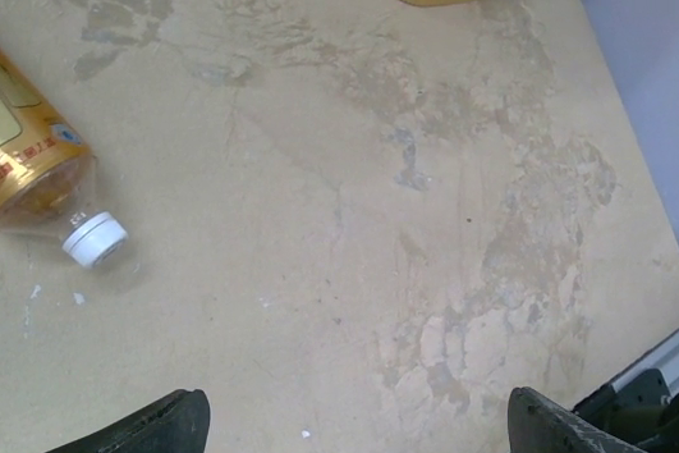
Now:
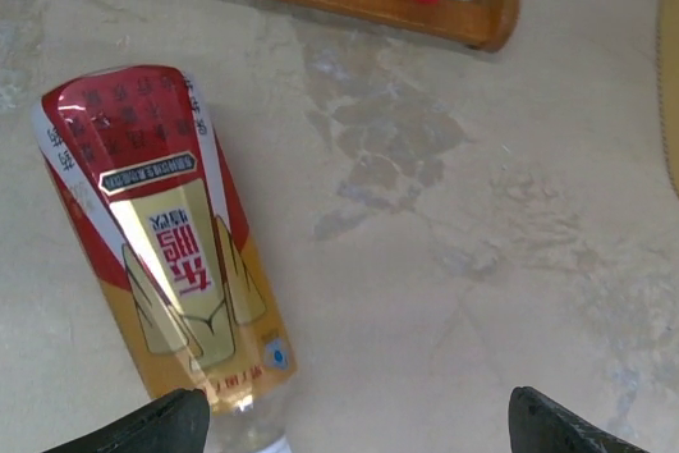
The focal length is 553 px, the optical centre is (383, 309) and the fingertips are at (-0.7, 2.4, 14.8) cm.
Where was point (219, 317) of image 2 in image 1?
out of view
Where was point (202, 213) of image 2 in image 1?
out of view
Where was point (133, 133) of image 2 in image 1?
out of view
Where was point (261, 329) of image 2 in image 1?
[41, 114]
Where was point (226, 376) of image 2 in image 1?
[23, 149]
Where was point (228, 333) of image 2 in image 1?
[8, 115]
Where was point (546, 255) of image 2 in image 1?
[291, 55]
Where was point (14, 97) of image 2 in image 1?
out of view
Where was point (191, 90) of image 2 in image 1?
out of view
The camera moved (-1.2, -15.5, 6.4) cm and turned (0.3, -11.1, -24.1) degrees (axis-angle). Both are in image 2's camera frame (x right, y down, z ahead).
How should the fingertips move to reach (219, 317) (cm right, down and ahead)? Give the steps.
In image 1: out of view, so can't triangulate
Depth: about 22.1 cm
Right of the camera = (x - centre x) * depth / focal length = (219 - 383) * 22.1 / 553 = -6.6 cm
Down from the camera = (y - centre y) * depth / focal length = (317 - 309) * 22.1 / 553 = 0.3 cm
Offset = (right, down, depth) - fingertips = (-6.6, 0.3, 22.1) - (-0.7, 2.4, 14.8) = (-5.9, -2.1, 7.3) cm
Would the fingertips close on that exact spot? no
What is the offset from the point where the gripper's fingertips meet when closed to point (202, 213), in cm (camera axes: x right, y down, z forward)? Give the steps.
In image 1: out of view, so can't triangulate
Depth: about 21.8 cm
Right of the camera = (x - centre x) * depth / focal length = (202 - 383) * 21.8 / 553 = -7.1 cm
Down from the camera = (y - centre y) * depth / focal length = (213 - 309) * 21.8 / 553 = -3.8 cm
Offset = (right, down, depth) - fingertips = (-7.1, -3.8, 21.8) - (-0.7, 2.4, 14.8) = (-6.4, -6.2, 7.0) cm
Would the fingertips close on that exact spot? no
